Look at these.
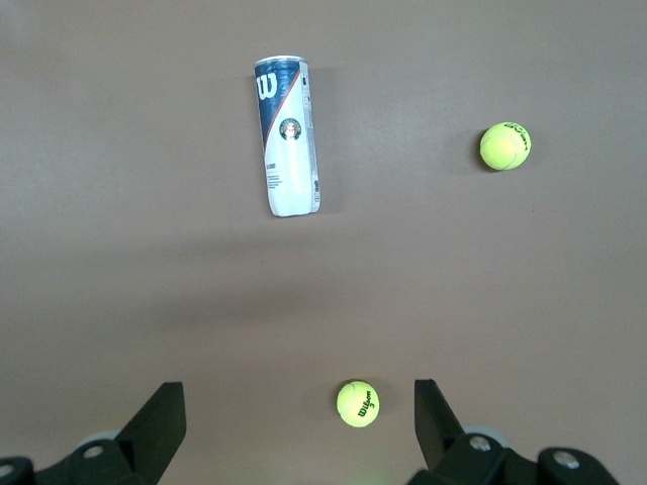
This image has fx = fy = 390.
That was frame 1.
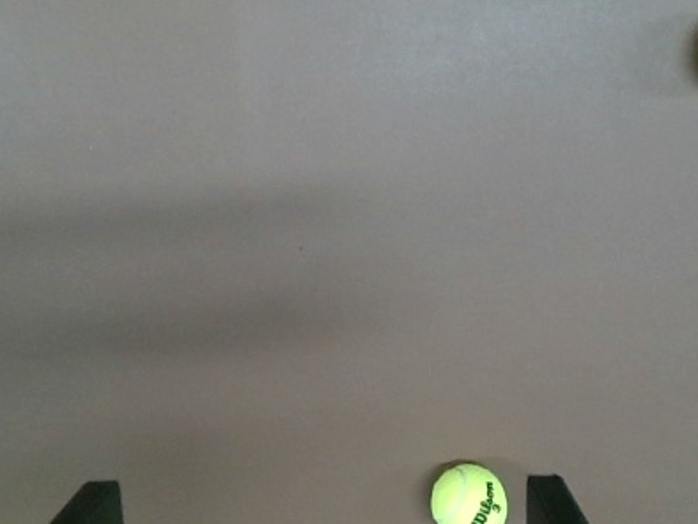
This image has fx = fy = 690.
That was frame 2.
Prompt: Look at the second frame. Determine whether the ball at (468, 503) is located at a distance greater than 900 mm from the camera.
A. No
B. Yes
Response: A. No

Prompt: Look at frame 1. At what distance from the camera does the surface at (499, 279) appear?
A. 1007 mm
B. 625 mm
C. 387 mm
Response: B. 625 mm

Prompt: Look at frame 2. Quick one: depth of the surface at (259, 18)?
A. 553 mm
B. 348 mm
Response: A. 553 mm

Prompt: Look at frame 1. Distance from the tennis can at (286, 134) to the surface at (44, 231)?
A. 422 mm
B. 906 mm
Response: A. 422 mm

